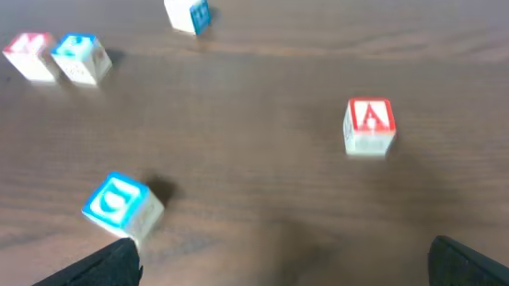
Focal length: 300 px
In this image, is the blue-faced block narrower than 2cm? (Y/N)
N
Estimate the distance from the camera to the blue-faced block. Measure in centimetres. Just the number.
17.6
